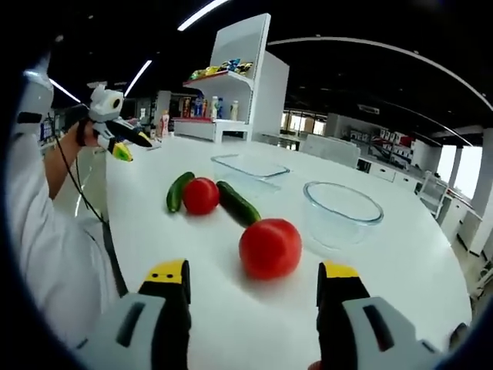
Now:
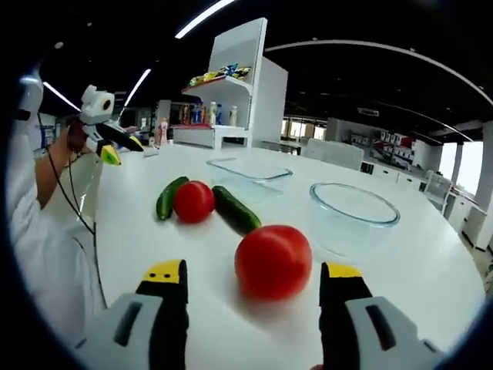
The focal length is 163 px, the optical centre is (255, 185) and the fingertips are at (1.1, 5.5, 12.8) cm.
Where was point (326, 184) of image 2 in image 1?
[319, 183]
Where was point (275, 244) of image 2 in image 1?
[273, 235]
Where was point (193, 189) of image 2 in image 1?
[200, 185]
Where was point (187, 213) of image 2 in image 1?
[195, 207]
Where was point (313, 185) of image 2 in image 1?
[307, 184]
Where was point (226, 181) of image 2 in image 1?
[228, 177]
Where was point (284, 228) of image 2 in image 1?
[281, 222]
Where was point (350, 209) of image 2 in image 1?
[340, 207]
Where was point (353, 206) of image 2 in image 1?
[343, 204]
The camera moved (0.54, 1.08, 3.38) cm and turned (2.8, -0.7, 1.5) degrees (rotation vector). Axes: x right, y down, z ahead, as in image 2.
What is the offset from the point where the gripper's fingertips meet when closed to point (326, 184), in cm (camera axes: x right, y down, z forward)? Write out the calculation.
In image 1: (319, 183)
Lens distortion: small
Corrected for the turn = (319, 183) rotated by (-2.8, 0.7, -1.5) degrees = (321, 189)
Shift in x = 321 − 326 = -5 px, too small to triangulate
Depth ≈ 30.2 cm
Right of the camera ≈ 14.0 cm
Down from the camera ≈ -0.1 cm
From the fingertips = (right, down, depth) − fingertips = (14.0, -0.1, 30.2) − (1.1, 5.5, 12.8) = (12.9, -5.6, 17.4) cm
Would closing now pinch that exact spot? no
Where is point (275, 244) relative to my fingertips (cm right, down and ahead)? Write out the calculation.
In image 1: (273, 235)
Lens distortion: small
Corrected for the turn = (273, 235) rotated by (-2.8, 0.7, -1.5) degrees = (277, 243)
Shift in x = 277 − 275 = 2 px, too small to triangulate
Depth ≈ 12.1 cm
Right of the camera ≈ 1.6 cm
Down from the camera ≈ 4.7 cm
From the fingertips = (right, down, depth) − fingertips = (1.6, 4.7, 12.1) − (1.1, 5.5, 12.8) = (0.5, -0.8, -0.7) cm
Would closing now pinch that exact spot? yes
